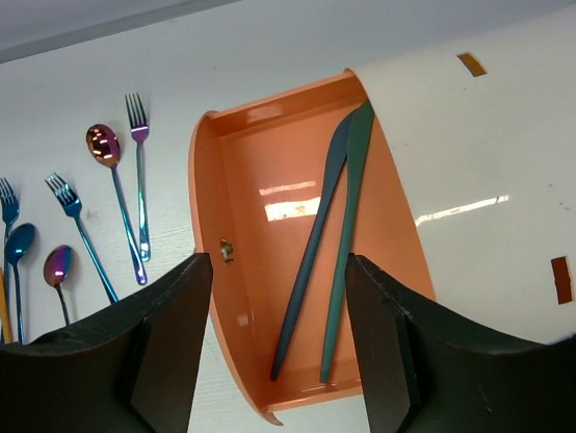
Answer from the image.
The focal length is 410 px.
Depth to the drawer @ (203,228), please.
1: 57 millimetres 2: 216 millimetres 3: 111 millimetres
2

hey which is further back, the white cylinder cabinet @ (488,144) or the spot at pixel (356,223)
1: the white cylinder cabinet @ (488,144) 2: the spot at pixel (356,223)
2

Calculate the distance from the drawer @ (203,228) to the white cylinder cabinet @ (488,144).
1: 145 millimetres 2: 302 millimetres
1

